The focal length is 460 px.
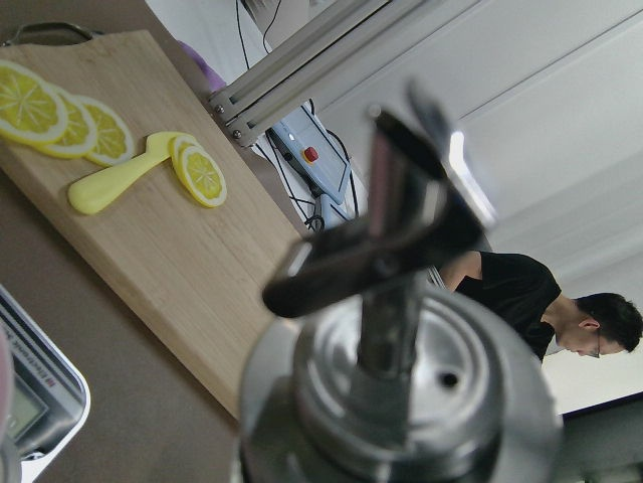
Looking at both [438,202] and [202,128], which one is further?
[202,128]

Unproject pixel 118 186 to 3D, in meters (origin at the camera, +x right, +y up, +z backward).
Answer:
(-0.141, 0.037, -0.320)

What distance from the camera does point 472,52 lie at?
2.178 metres

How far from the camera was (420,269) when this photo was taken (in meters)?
0.136

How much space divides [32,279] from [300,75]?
1.107 ft

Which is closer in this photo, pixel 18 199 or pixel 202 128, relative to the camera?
pixel 18 199

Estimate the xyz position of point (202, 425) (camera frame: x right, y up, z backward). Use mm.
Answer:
(-81, -125, -313)

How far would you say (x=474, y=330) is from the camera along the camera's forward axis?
176mm

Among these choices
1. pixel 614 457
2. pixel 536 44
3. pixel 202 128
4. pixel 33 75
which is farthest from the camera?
pixel 536 44

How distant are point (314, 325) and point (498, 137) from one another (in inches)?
93.60

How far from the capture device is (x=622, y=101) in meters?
2.136

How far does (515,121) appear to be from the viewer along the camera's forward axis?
226.9 centimetres

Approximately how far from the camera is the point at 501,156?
2.353m

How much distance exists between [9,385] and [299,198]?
77.4 centimetres

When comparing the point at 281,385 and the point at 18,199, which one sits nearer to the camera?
the point at 281,385

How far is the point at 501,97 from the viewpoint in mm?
2235

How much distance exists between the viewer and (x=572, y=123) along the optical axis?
2.220 m

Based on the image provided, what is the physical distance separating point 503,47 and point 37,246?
7.556ft

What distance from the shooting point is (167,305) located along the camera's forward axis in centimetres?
31.7

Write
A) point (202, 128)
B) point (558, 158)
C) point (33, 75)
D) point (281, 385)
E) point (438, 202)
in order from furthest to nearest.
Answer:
point (558, 158), point (202, 128), point (33, 75), point (281, 385), point (438, 202)

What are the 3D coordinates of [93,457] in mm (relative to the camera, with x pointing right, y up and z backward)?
(-121, -114, -244)

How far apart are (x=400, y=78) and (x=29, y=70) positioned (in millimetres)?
2185

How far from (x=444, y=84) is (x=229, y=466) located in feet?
7.380
